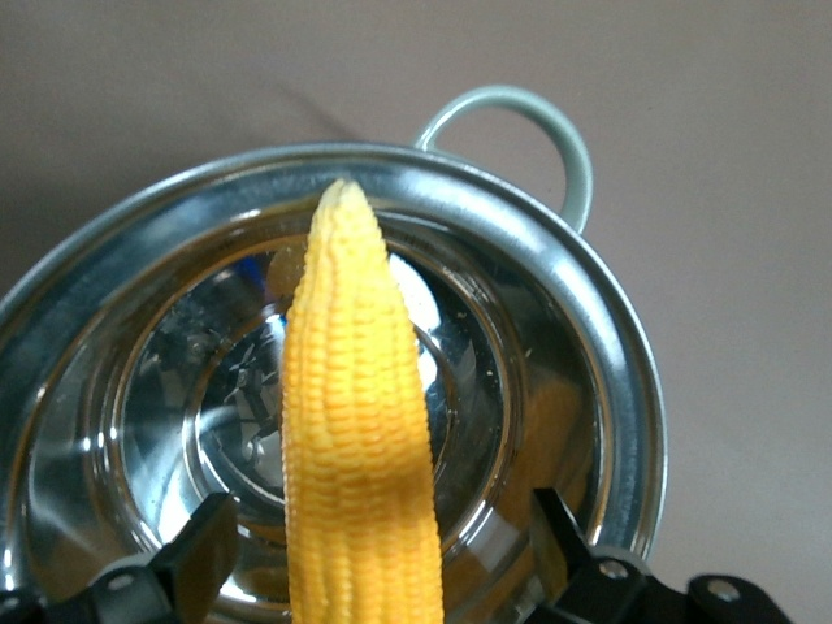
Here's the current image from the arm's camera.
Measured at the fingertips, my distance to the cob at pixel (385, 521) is 0.015 m.
